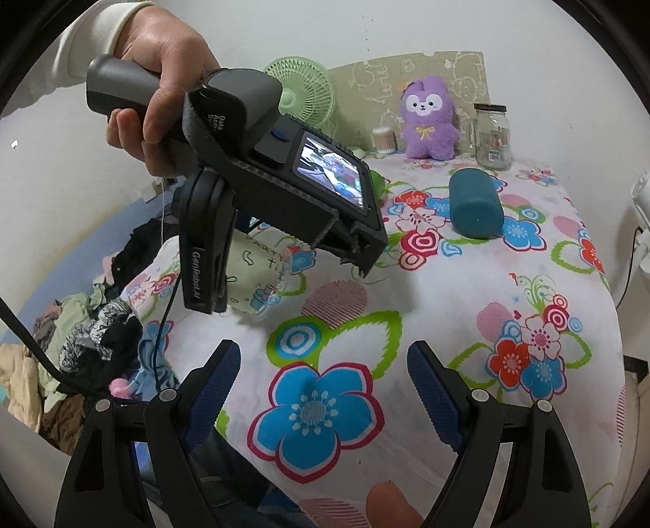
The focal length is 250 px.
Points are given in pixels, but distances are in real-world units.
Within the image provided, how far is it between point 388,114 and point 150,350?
919mm

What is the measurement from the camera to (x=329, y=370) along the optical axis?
6.54 inches

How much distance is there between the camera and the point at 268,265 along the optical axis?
0.188 meters

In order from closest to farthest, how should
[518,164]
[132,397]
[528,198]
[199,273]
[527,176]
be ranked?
[199,273], [528,198], [527,176], [518,164], [132,397]

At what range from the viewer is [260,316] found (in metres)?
0.228

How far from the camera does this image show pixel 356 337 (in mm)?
184

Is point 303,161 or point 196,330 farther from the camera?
point 196,330

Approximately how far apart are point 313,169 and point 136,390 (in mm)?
788

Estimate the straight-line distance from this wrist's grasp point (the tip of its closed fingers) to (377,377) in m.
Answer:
0.051

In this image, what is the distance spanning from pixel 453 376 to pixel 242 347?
0.566 ft

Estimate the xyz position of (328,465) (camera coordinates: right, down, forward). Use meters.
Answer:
(0.003, 0.107, 0.113)

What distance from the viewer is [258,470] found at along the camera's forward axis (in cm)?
11.8

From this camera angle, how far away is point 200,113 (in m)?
0.070

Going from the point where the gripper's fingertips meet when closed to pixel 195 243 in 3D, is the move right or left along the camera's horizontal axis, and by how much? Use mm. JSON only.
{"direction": "left", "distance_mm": 60}

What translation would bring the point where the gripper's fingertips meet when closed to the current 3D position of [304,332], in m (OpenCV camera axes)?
(-0.016, 0.008, 0.071)

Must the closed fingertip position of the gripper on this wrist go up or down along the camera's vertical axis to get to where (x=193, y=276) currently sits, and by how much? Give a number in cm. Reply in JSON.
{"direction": "up", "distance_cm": 3.7}

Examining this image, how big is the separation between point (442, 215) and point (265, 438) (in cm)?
30.6

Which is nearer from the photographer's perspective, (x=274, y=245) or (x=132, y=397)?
(x=274, y=245)

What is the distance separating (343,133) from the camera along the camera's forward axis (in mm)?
675

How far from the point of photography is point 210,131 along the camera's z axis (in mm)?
76

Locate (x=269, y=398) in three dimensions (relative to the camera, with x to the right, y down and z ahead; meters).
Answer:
(-0.037, 0.085, 0.158)

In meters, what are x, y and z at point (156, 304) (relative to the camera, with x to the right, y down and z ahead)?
(-0.235, 0.039, 0.295)

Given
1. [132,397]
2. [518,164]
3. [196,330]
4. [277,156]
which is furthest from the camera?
[132,397]

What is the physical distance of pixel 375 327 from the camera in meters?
0.186

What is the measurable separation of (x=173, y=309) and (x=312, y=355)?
20.8 cm

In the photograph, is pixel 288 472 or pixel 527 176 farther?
pixel 527 176

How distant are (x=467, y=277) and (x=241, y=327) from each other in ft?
0.696
